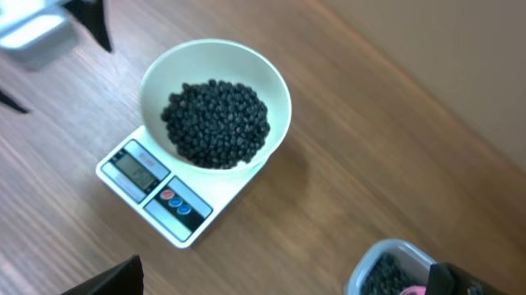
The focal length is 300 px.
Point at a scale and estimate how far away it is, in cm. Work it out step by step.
Position in the image: (177, 196)
Endpoints: (137, 128), (224, 207)
Span in the image = sqrt((224 - 137)^2 + (207 - 128)^2) = 118 px
Physical span ≈ 15.0 cm
Distance from the camera = focal length * physical span / span in the image = 300 * 15.0 / 118 = 38.1 cm
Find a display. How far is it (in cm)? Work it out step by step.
Position in the image: (130, 167)
Endpoints: (120, 158), (150, 185)
Span in the image = sqrt((150 - 120)^2 + (185 - 158)^2) = 40 px
Physical span ≈ 5.1 cm
Distance from the camera = focal length * physical span / span in the image = 300 * 5.1 / 40 = 38.2 cm
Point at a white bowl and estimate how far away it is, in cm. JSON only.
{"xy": [201, 60], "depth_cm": 37.6}
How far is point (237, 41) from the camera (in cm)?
48.9
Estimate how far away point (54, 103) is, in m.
0.40
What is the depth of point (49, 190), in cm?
36.3
